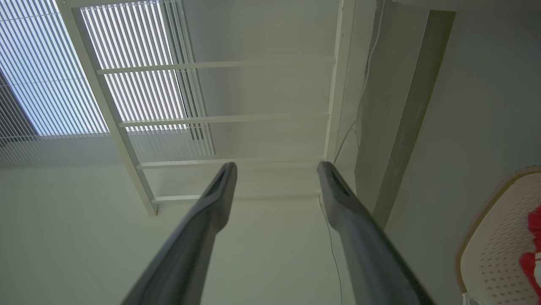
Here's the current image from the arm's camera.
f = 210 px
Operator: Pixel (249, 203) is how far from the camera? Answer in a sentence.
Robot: The distance from the camera to pixel (249, 203) comes out to 101.5 centimetres.
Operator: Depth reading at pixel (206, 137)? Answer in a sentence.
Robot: Pixel (206, 137) lies at roughly 101.5 centimetres from the camera.
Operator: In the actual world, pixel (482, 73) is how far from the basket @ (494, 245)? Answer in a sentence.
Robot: Between pixel (482, 73) and the basket @ (494, 245), the distance is 36.2 centimetres.
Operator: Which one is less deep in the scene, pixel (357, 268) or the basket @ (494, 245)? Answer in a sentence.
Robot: Checking pixel (357, 268) against the basket @ (494, 245), the one with less depth is pixel (357, 268).
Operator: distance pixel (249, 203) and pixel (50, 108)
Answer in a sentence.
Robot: The distance of pixel (249, 203) from pixel (50, 108) is about 111.4 centimetres.
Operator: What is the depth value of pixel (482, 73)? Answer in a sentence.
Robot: From the viewpoint of this photo, pixel (482, 73) is 43.5 centimetres away.
